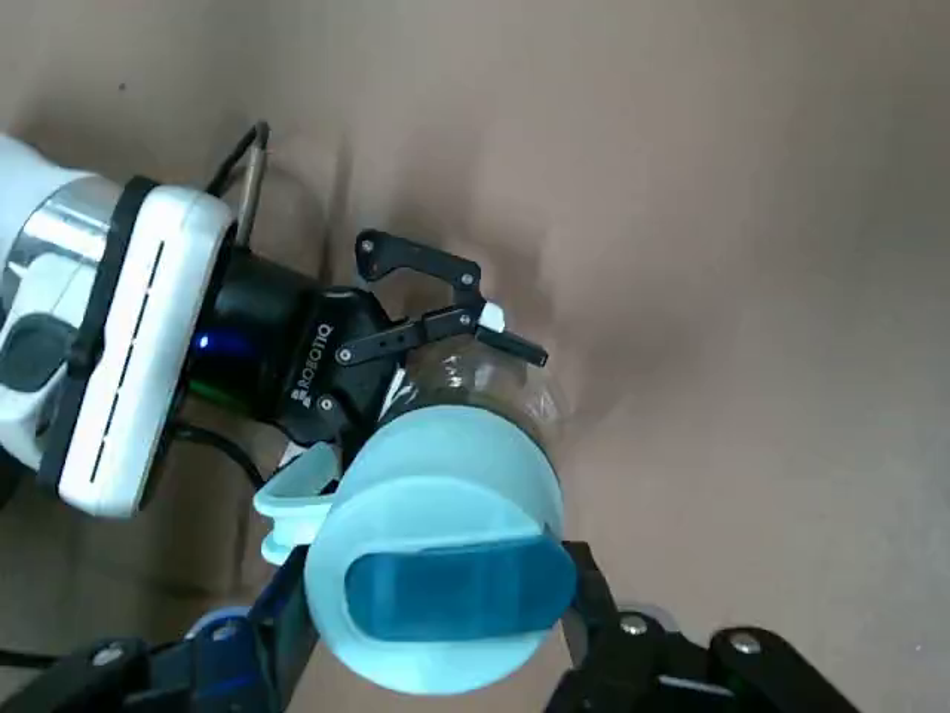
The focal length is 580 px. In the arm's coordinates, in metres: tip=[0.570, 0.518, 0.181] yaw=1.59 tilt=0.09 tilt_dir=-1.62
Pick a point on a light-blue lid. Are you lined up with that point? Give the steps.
Light-blue lid: at (443, 571)
Where the gripper would land: (445, 560)
Offset right in the picture ≈ 0.004 m
Offset up in the picture ≈ 0.013 m
Picture right, in the arm's axes = (cos(yaw), sin(yaw)) = (cos(1.59), sin(1.59)) = (-0.019, 1.000)
Picture up, in the arm's axes = (-sin(yaw), cos(yaw)) = (-1.000, -0.019)
Move = offset right × picture right + offset up × picture up = 0.004 × (-0.019, 1.000) + 0.013 × (-1.000, -0.019) = (-0.013, 0.004) m
New position = tip + move = (0.570, 0.518) + (-0.013, 0.004) = (0.557, 0.522) m
Length of the move = √((-0.013)² + 0.004²) = 0.014 m
Lined up (within 0.02 m)? 0.014 < 0.02, so yes
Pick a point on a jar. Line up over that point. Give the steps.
Jar: at (498, 379)
Where the gripper would land: (445, 560)
Offset right in the picture ≈ 0.009 m
Offset up in the picture ≈ 0.035 m
Picture right, in the arm's axes = (cos(yaw), sin(yaw)) = (cos(1.59), sin(1.59)) = (-0.019, 1.000)
Picture up, in the arm's axes = (-sin(yaw), cos(yaw)) = (-1.000, -0.019)
Move = offset right × picture right + offset up × picture up = 0.009 × (-0.019, 1.000) + 0.035 × (-1.000, -0.019) = (-0.035, 0.008) m
New position = tip + move = (0.570, 0.518) + (-0.035, 0.008) = (0.535, 0.526) m
Length of the move = √((-0.035)² + 0.008²) = 0.036 m
Lined up before the move (within 0.02 m)? 0.036 ≥ 0.02, so no
